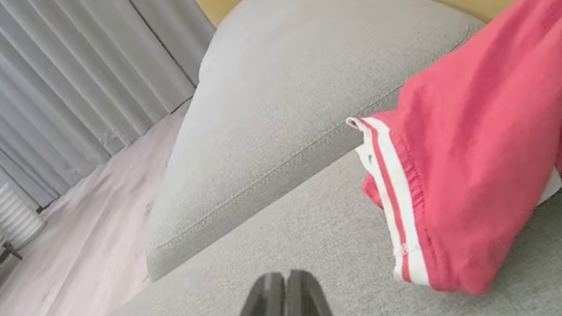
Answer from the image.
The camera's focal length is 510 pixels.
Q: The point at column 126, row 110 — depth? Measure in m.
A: 4.034 m
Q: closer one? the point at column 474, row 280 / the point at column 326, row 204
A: The point at column 474, row 280
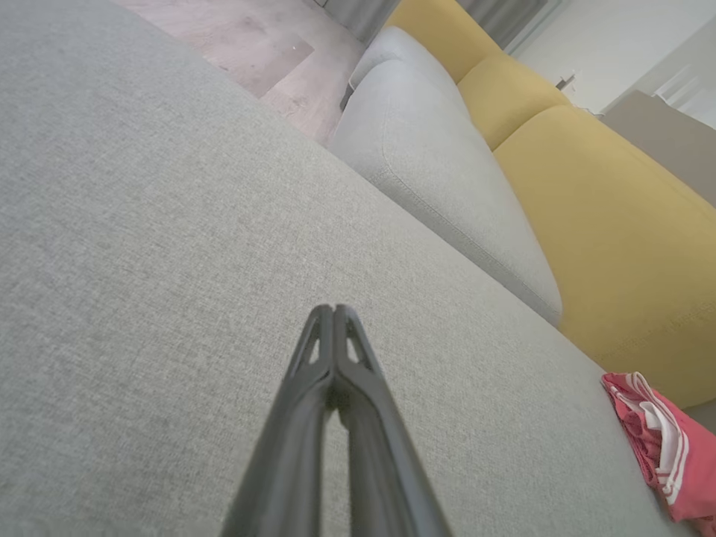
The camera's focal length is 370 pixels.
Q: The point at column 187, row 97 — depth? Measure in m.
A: 0.283 m
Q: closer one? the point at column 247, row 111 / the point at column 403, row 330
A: The point at column 403, row 330
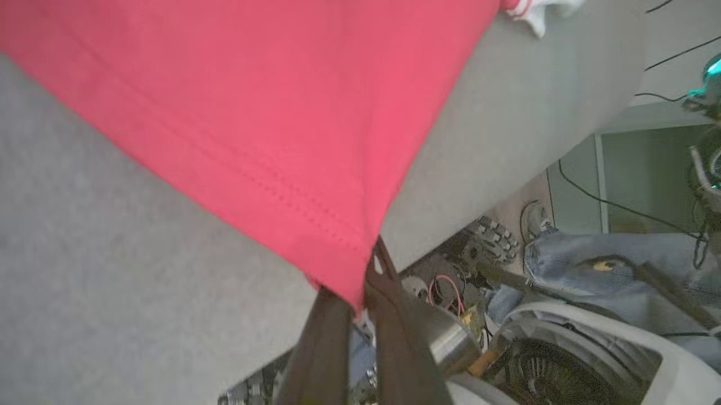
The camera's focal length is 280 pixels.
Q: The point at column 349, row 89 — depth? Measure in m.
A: 0.157 m
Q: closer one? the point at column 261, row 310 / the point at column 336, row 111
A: The point at column 336, row 111
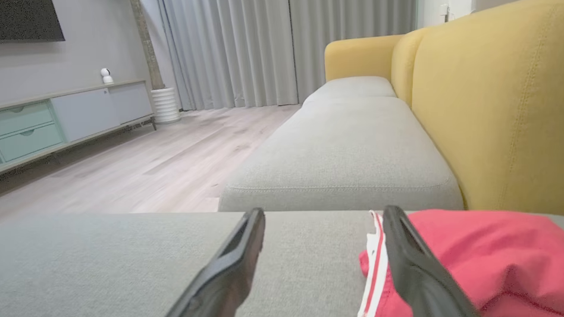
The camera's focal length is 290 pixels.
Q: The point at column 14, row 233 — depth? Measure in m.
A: 0.544 m
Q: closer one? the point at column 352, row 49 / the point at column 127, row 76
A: The point at column 352, row 49
